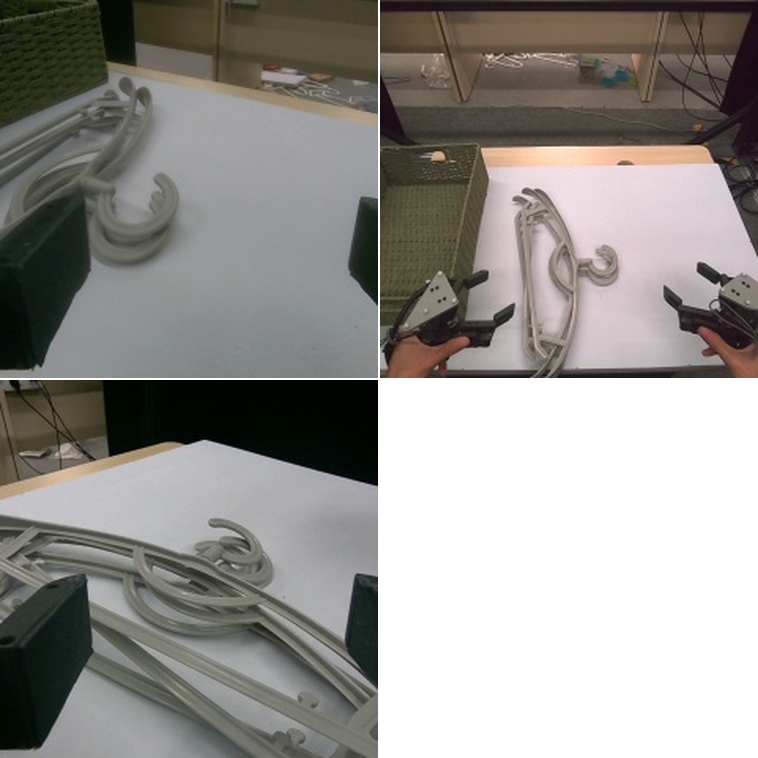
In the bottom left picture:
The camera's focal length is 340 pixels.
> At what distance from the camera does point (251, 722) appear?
21 cm.
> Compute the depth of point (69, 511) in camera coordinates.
42 cm.
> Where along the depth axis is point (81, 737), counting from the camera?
20 cm.
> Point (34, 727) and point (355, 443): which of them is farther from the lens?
Point (355, 443).
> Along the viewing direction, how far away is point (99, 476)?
51 cm.
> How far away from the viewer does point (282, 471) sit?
57 cm.
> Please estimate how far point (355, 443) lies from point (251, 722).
91 cm.
